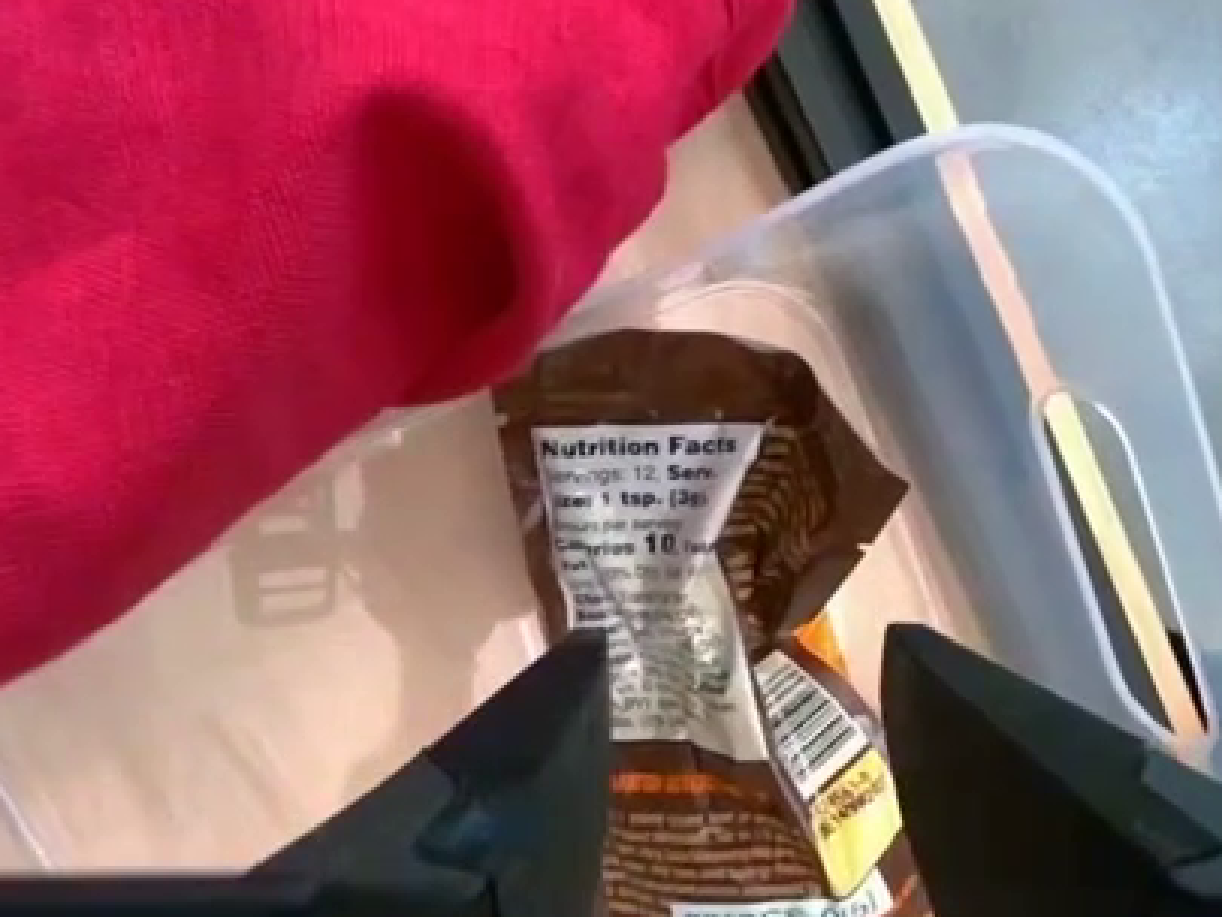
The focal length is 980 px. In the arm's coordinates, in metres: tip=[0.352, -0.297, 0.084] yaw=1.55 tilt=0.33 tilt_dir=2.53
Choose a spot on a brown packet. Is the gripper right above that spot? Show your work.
Brown packet: at (692, 668)
Where the gripper would land: (634, 589)
Offset right in the image ~ 0.009 m
Offset up in the image ~ -0.015 m
Image right, in the arm's axes = (cos(yaw), sin(yaw)) = (cos(1.55), sin(1.55)) = (0.021, 1.000)
Image up, in the arm's axes = (-sin(yaw), cos(yaw)) = (-1.000, 0.021)
Move = offset right * image right + offset up * image up = 0.009 * (0.021, 1.000) + (-0.015) * (-1.000, 0.021) = (0.015, 0.009) m
Goal = tip + move = (0.352, -0.297) + (0.015, 0.009) = (0.367, -0.288) m
Distance to move = sqrt(0.015**2 + 0.009**2) = 0.017 m
Lined up (within 0.02 m)? 0.017 < 0.02, so yes
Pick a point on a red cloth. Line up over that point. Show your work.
Red cloth: at (134, 245)
Where the gripper would land: (634, 589)
Offset right in the image ~ -0.057 m
Offset up in the image ~ 0.043 m
Image right, in the arm's axes = (cos(yaw), sin(yaw)) = (cos(1.55), sin(1.55)) = (0.021, 1.000)
Image up, in the arm's axes = (-sin(yaw), cos(yaw)) = (-1.000, 0.021)
Move = offset right * image right + offset up * image up = -0.057 * (0.021, 1.000) + 0.043 * (-1.000, 0.021) = (-0.044, -0.056) m
Goal = tip + move = (0.352, -0.297) + (-0.044, -0.056) = (0.308, -0.353) m
Distance to move = sqrt((-0.044)**2 + (-0.056)**2) = 0.071 m
Lined up before moving (within 0.02 m)? 0.071 >= 0.02, so no
